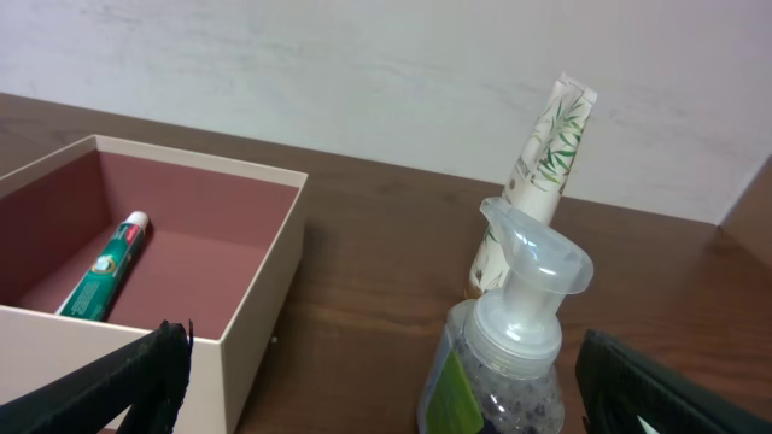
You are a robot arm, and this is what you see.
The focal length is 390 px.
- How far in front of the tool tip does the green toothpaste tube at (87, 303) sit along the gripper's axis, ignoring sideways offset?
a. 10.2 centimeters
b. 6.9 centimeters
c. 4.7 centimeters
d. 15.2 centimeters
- d.
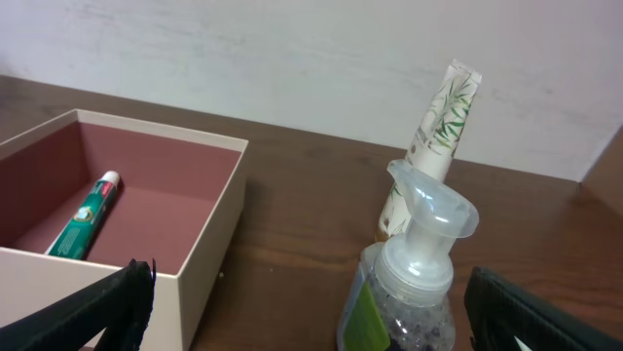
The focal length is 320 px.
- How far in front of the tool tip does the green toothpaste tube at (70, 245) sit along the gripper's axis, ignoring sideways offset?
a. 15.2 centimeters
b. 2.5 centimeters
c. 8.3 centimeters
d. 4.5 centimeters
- a.
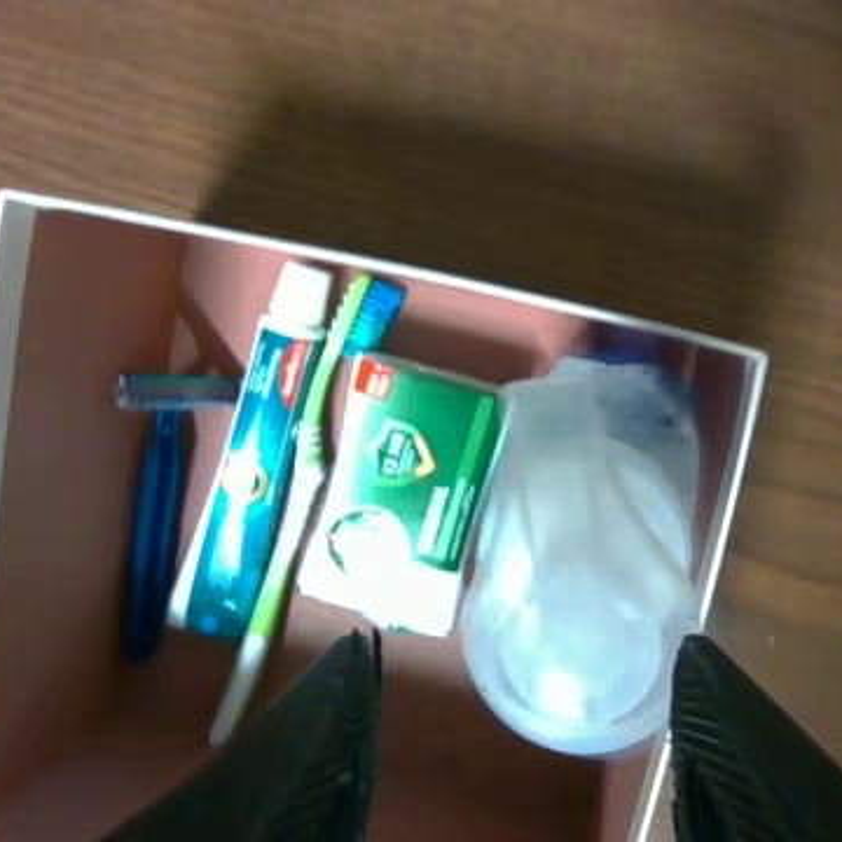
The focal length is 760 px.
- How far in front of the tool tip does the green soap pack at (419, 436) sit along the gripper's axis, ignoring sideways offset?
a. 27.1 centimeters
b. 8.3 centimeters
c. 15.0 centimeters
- c.
